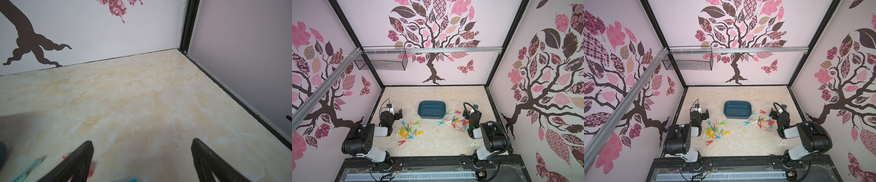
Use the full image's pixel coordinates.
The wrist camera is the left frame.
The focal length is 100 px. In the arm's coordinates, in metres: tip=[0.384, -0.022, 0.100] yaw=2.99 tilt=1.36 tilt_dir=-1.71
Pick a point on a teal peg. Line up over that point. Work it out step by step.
Teal peg: pixel (26, 171)
Spot straight below the gripper: (148, 176)
Error right in the image ≈ -0.189 m
Error up in the image ≈ 0.006 m
Image right, in the arm's axes = (cos(yaw), sin(yaw)) = (cos(2.99), sin(2.99)) = (-0.989, 0.151)
Image up, in the arm's axes = (-sin(yaw), cos(yaw)) = (-0.151, -0.989)
Move = error right × image right + error up × image up = -0.189 × (-0.989, 0.151) + 0.006 × (-0.151, -0.989) = (0.186, -0.034) m
New position = tip + move = (0.384, -0.022) + (0.186, -0.034) = (0.570, -0.056) m
Length of the move = √(0.186² + (-0.034)²) = 0.189 m
Lined up to begin with (within 0.02 m)? 0.189 ≥ 0.02, so no
